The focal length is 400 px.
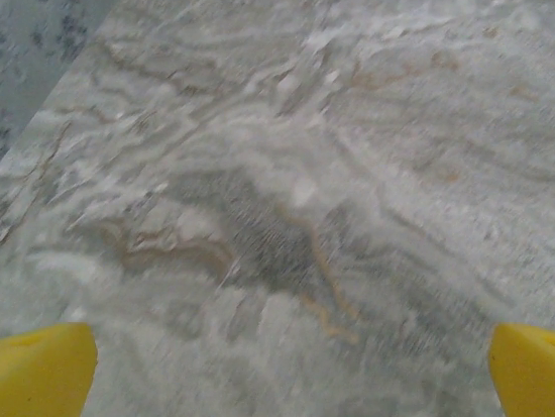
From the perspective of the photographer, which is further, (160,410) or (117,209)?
(117,209)

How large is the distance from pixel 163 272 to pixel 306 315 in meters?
0.07

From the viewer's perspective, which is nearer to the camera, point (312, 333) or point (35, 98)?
point (312, 333)

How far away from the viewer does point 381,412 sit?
0.14 m

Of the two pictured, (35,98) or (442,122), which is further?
(35,98)

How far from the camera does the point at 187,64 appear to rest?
24.5cm

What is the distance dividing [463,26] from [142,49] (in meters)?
0.20

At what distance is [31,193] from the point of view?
0.21 metres

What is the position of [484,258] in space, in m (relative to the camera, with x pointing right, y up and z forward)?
(0.083, -0.020, 0.157)

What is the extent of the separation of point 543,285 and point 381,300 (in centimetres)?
6.1

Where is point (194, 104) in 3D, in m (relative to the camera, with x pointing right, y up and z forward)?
(-0.048, 0.060, 0.226)

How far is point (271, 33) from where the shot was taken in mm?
245

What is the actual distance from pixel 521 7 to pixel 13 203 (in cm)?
30.4

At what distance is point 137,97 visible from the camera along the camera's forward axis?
23.7 cm

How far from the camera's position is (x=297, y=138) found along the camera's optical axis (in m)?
0.20

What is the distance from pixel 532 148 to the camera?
0.18 m

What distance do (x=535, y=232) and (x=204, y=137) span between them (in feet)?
0.53

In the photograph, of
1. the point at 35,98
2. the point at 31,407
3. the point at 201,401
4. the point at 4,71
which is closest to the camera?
the point at 31,407

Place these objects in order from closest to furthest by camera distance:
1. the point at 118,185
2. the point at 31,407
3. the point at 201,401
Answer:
the point at 31,407, the point at 201,401, the point at 118,185

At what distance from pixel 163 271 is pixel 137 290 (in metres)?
0.01

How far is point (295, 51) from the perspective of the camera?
23.3cm

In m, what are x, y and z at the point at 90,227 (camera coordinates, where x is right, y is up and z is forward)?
(-0.093, -0.009, 0.198)

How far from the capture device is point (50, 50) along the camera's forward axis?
0.31 meters
